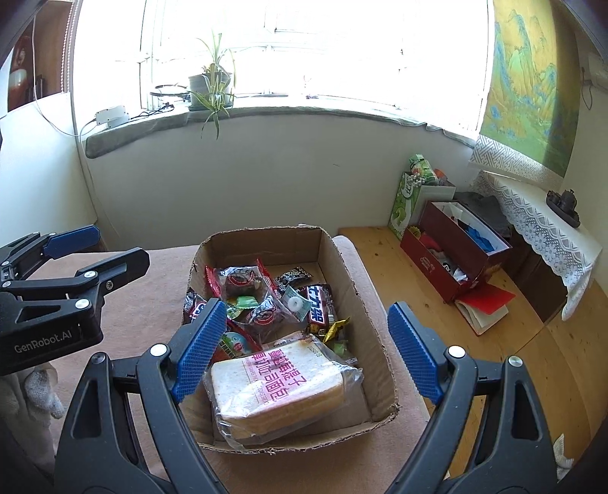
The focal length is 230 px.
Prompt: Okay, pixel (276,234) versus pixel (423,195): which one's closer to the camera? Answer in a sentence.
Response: The nearer to the camera, of pixel (276,234) and pixel (423,195), is pixel (276,234).

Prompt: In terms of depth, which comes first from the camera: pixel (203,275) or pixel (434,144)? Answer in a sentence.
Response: Between pixel (203,275) and pixel (434,144), the lens is nearest to pixel (203,275).

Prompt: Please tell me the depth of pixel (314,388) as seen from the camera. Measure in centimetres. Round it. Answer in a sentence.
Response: The distance from the camera to pixel (314,388) is 14 centimetres.

